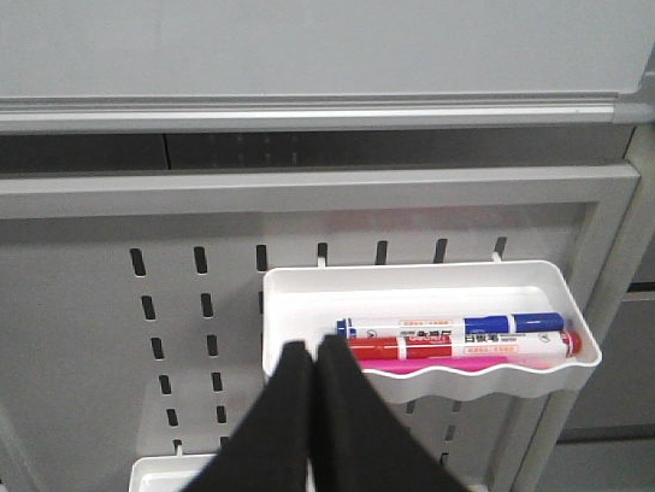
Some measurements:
camera to the point at (x=130, y=253) distance pls
Reply in plain English. Answer: It's 14.6 inches away.
What's the camera depth reading for the white tray at (x=291, y=294)? Reply in plain English. Answer: Roughly 15.2 inches.
Is the blue marker at (x=447, y=326) more distant from the camera than 20 inches? Answer yes or no. Answer: no
How far is the point at (x=239, y=355) located from the blue marker at (x=447, y=326)? Reply in plain English. Answer: ~6.3 inches
Work out how far the point at (x=440, y=308) is from the camera's viewpoint. Reply in plain English. Answer: Roughly 15.2 inches.
I need to know which of the point at (x=566, y=59) and the point at (x=207, y=353) is farther from the camera. Reply in plain English. Answer: The point at (x=207, y=353) is farther.
